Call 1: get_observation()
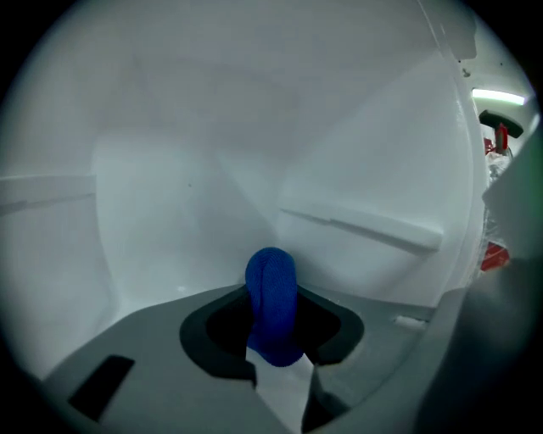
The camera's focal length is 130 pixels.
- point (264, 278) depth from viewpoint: 0.09 metres.
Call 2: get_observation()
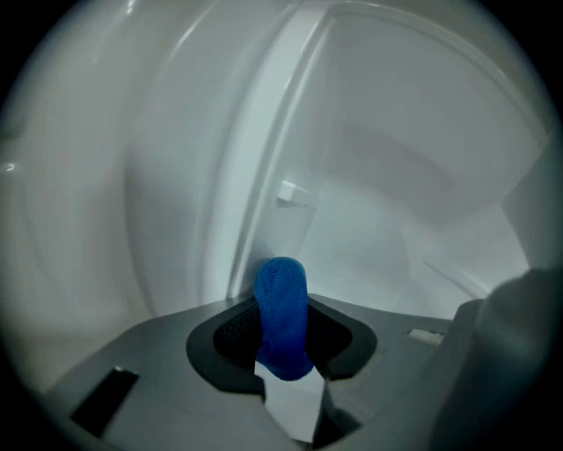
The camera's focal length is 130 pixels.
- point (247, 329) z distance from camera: 0.07 metres.
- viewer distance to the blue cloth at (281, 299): 0.08 metres.
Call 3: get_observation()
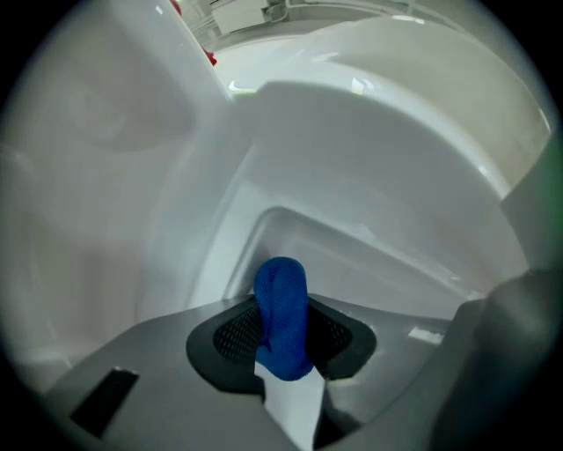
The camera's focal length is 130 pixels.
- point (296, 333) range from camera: 0.07 metres.
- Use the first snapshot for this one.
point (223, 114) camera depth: 0.10 metres.
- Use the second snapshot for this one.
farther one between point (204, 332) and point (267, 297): Point (267, 297).
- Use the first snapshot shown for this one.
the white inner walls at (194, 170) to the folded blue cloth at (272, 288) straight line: 0.12 metres.
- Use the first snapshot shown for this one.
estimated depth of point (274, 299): 0.09 metres.
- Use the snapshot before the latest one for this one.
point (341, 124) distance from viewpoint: 0.17 metres.
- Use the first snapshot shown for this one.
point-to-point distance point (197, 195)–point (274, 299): 0.11 metres.
